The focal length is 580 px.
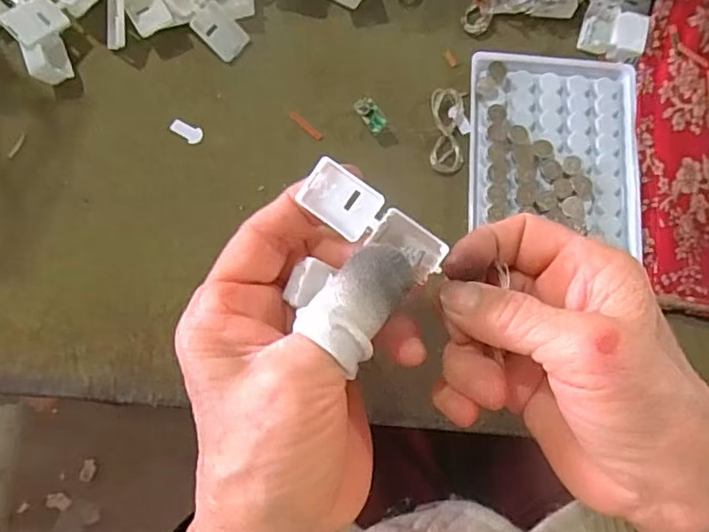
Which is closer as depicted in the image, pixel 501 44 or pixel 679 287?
pixel 679 287

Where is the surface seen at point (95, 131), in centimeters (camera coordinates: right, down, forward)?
(-13.8, -7.2, 31.6)

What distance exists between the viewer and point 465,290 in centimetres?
21.8

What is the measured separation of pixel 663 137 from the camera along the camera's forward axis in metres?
0.308

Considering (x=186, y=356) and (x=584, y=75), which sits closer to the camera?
(x=186, y=356)

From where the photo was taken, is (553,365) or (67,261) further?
(67,261)

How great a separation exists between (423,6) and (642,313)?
22.3 centimetres

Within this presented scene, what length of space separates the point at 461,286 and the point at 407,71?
0.158m

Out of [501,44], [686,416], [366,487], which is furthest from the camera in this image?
[501,44]

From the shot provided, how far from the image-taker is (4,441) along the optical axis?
96.5cm

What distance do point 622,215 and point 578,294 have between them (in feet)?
0.411

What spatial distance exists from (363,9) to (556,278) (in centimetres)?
20.1

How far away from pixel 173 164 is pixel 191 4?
0.284 feet

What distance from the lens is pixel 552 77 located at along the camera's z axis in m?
0.320

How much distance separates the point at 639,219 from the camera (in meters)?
0.303

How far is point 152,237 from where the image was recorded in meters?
0.307

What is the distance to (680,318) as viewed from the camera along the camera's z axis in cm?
30.1

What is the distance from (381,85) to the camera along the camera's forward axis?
1.058 ft

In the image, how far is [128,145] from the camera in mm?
314

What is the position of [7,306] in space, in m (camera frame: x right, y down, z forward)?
(-0.173, 0.020, 0.298)

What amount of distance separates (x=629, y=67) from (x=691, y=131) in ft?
0.163

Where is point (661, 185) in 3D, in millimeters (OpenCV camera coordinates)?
(166, -44, 305)

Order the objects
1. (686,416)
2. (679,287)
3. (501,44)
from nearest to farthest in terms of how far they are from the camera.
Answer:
(686,416) → (679,287) → (501,44)
